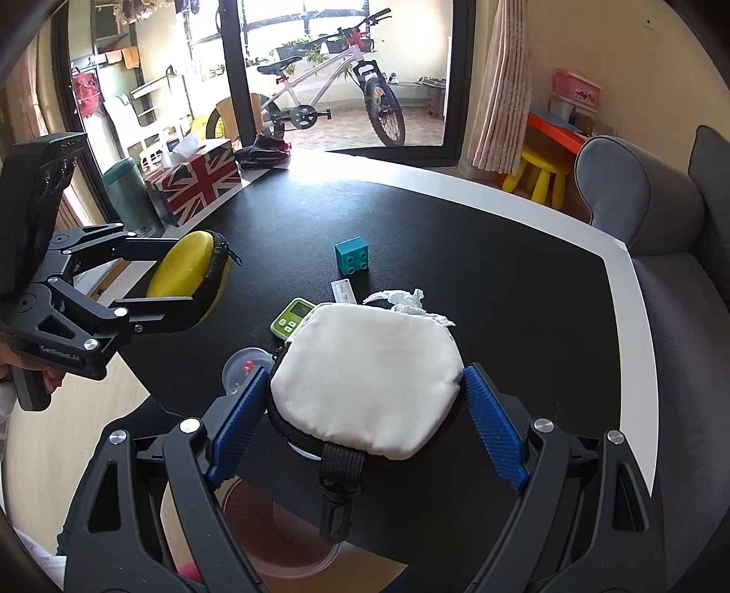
<question>What's the depth of pixel 344,165 in this frame? Tell me briefly.</question>
<answer>Looks like 0.506 m.</answer>
<question>the depth at the small white card at pixel 343,290? Tell me briefly.</question>
<answer>Estimated at 0.286 m.</answer>
<question>Check whether the distance from the camera to the Union Jack tissue box at pixel 196,180 is below 0.6 m.</question>
<answer>Yes</answer>
<question>Which lies at the greater depth: pixel 364,455 or the white zip pouch at pixel 365,379? Tell me briefly.</question>
<answer>The white zip pouch at pixel 365,379, by depth.</answer>
<question>distance from camera to pixel 351,68? Answer in a sentence.</question>
<answer>The camera is 1.217 m from pixel 351,68.</answer>
<question>If I'm looking through this camera, how far away is pixel 216,220? Tell me briefly.</question>
<answer>Around 0.405 m.</answer>
